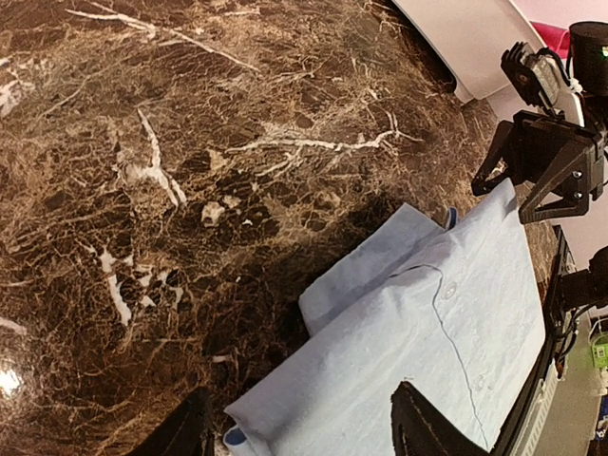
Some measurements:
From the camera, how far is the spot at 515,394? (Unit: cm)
approx. 22.3 cm
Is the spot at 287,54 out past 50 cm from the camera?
no
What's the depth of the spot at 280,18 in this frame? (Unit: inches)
approx. 11.1 in
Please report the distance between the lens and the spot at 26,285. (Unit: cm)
approx. 12.1 cm
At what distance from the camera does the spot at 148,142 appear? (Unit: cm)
approx. 17.8 cm
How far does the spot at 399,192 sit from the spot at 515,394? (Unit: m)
approx. 0.220 m
